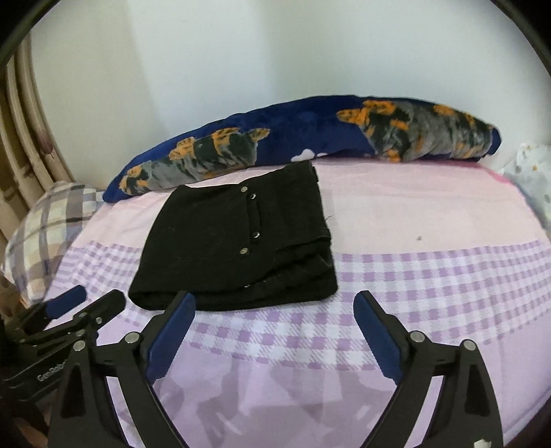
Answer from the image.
Please compare pixel (416, 205) and pixel (207, 361) and say which is nearer to the camera.
Pixel (207, 361)
Distance from camera to pixel (363, 318): does it exceed 0.06 m?
Yes
Give me the range from the camera to pixel (126, 321). Report lengths in meters.
Approximately 0.223 m
Which one is more distant from the lens: pixel (195, 178) or pixel (216, 304)?
Pixel (195, 178)
